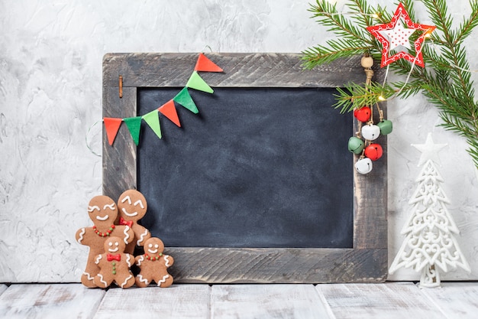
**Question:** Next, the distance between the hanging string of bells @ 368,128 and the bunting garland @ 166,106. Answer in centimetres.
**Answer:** 27.1cm

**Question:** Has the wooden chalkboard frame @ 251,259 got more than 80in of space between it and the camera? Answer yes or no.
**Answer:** no

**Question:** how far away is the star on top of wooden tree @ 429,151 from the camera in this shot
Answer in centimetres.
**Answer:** 109.3cm

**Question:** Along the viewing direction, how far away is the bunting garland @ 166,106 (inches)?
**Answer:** 44.2in

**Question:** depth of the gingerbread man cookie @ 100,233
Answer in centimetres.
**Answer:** 109.1cm

